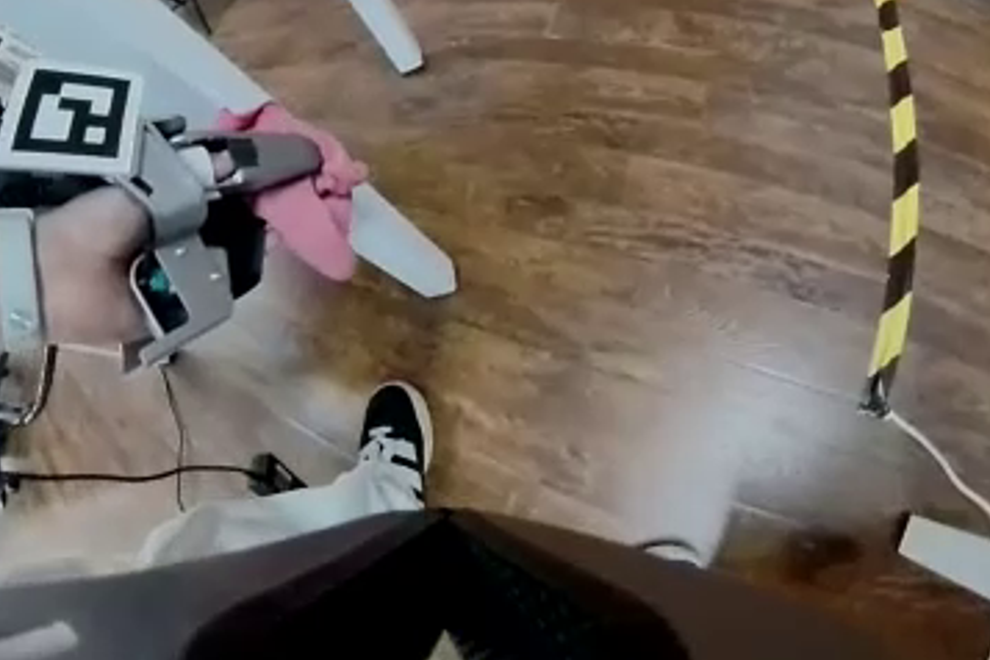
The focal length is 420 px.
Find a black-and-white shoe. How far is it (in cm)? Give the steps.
Position in the image: (395, 425)
Edge pixels: (361, 429), (432, 443)
Size in pixels = √((432 - 361)² + (443 - 429)²) = 72 px
Actual size ≈ 10.3 cm
Depth = focal length · actual size / size in pixels = 420 · 10.3 / 72 = 60.1 cm
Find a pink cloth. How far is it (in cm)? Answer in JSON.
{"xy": [309, 212], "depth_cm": 28.0}
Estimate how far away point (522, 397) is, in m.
0.578
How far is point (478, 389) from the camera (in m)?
0.606
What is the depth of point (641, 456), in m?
0.499
